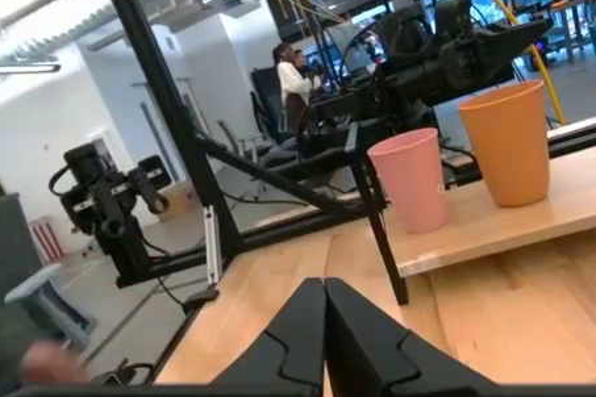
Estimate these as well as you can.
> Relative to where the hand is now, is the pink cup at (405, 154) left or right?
right
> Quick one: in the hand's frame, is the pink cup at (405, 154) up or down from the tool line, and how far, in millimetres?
down 38 millimetres
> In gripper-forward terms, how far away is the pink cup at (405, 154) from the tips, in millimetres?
367 millimetres
